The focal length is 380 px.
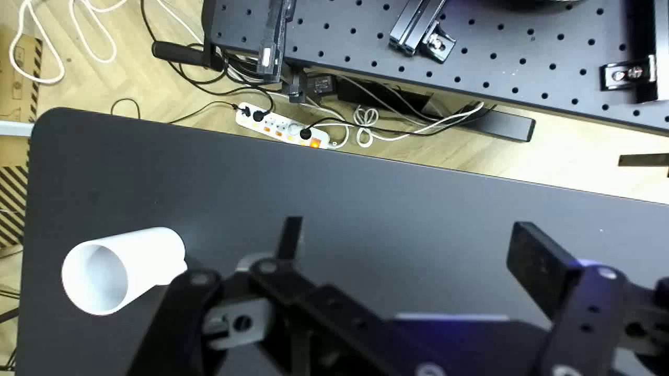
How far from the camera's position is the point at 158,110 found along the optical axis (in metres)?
1.523

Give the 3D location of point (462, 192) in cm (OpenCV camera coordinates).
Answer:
(15.9, 0.3, 48.7)

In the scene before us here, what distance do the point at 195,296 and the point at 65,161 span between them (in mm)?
595

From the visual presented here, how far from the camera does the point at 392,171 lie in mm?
497

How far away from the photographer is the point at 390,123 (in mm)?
1328

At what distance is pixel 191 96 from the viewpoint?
1.491 metres

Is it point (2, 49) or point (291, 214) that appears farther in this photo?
point (2, 49)

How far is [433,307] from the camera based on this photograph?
0.504 meters

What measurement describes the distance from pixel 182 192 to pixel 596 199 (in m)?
0.538

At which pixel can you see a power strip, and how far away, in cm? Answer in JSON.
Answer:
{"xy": [281, 127], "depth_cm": 133.3}

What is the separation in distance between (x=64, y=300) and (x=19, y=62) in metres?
1.398

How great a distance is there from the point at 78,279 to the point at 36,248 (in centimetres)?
19.5

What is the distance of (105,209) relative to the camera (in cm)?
56.2

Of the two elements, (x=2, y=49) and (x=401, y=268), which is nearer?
(x=401, y=268)

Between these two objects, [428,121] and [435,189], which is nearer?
[435,189]

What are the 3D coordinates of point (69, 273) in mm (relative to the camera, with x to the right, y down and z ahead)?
(-314, 98, 451)

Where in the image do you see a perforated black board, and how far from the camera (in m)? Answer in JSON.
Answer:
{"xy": [471, 57], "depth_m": 0.461}

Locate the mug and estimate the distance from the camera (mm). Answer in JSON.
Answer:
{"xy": [140, 263], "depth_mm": 459}

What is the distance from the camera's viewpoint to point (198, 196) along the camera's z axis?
21.20 inches

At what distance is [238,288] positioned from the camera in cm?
11.3
